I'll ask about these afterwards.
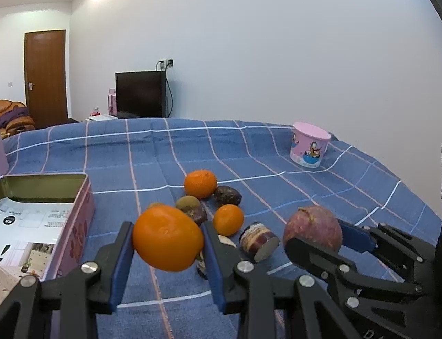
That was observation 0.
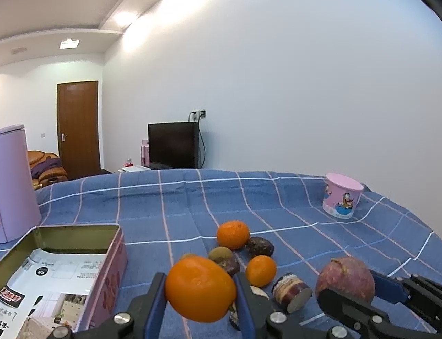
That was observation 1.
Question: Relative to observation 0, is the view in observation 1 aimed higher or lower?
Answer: higher

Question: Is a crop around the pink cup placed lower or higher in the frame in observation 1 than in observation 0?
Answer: lower

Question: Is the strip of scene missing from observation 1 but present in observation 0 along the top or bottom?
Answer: bottom

